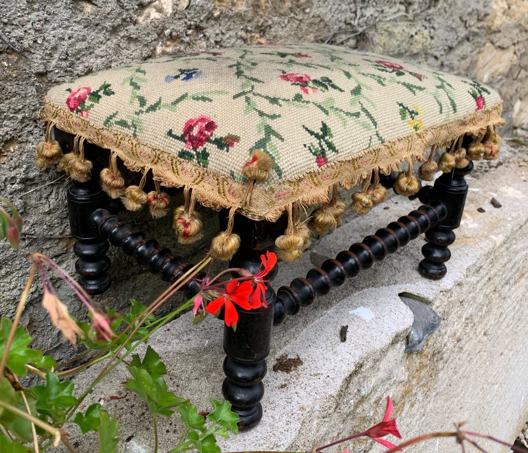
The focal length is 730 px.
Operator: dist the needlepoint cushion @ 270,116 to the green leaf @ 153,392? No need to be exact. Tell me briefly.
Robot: Just about 22 centimeters.
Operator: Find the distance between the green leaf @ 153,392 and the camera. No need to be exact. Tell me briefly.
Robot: Somewhere near 54 centimeters.
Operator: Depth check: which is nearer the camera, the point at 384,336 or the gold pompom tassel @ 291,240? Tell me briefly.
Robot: The gold pompom tassel @ 291,240, I think.
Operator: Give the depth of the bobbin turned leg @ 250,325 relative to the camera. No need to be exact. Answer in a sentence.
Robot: I'd estimate 56 centimeters.
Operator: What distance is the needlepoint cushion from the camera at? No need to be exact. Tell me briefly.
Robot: Around 54 centimeters.
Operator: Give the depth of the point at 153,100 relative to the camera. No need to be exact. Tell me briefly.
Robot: Depth: 58 centimeters.
